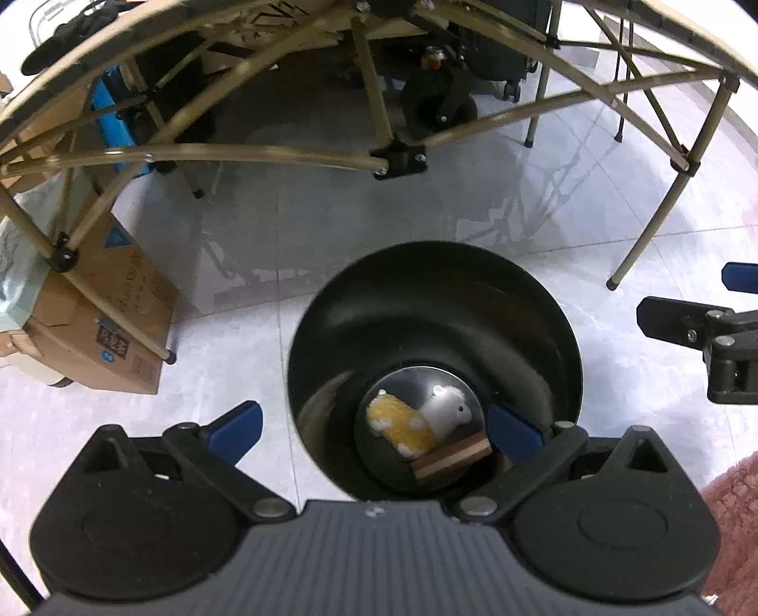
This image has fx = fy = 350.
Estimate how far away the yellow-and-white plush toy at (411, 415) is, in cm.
46.8
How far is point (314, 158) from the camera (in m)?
0.265
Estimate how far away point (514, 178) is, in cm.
70.9
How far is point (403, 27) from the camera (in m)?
0.545
